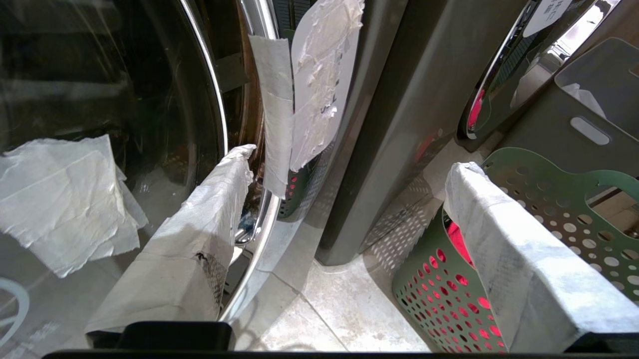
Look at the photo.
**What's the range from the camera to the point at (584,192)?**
Somewhere near 49.6 cm.

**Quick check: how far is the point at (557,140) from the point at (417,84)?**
Around 60.1 cm.

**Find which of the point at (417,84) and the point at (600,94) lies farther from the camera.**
I'd go with the point at (600,94).

